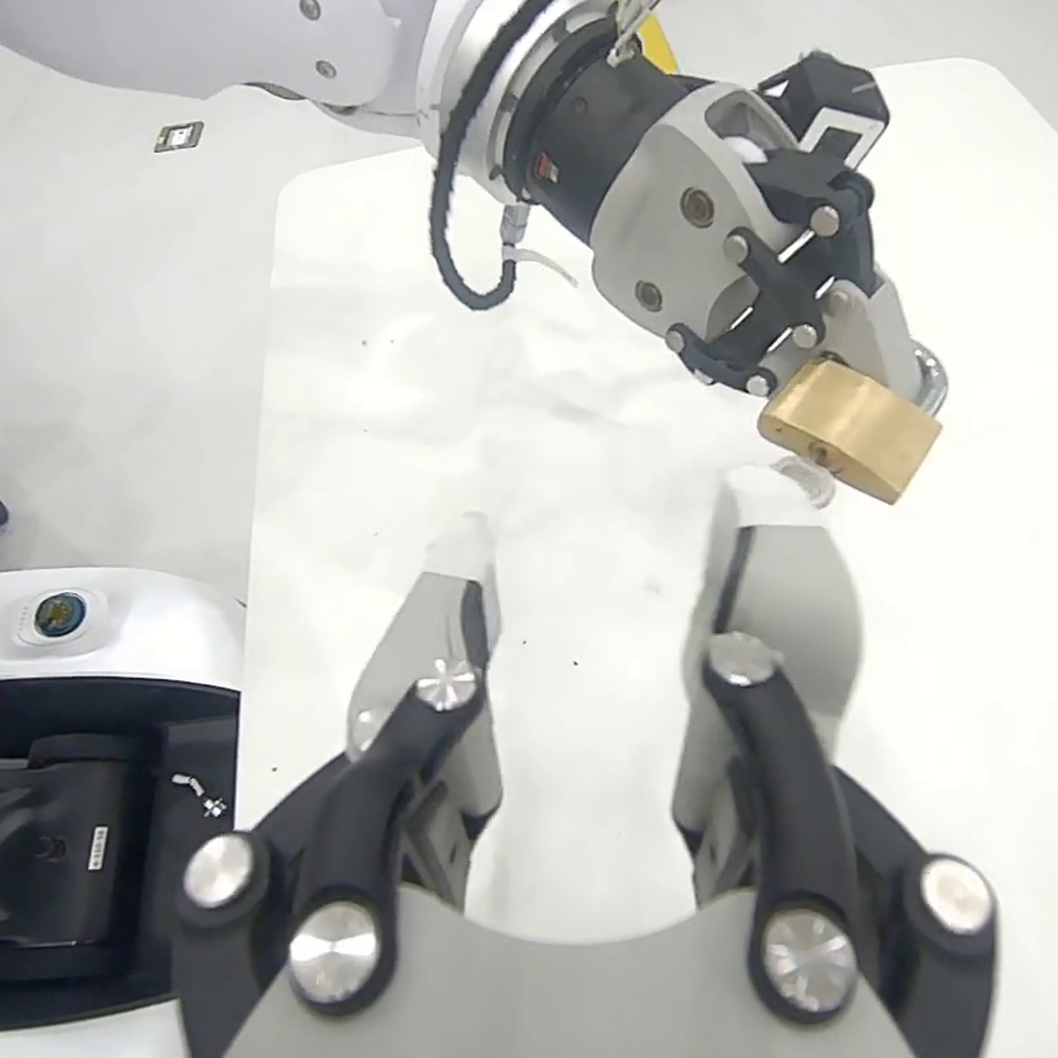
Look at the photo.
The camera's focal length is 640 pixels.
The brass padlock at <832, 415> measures 0.030 meters across.
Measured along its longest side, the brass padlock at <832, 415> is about 0.046 meters.
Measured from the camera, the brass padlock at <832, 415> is 0.189 meters away.
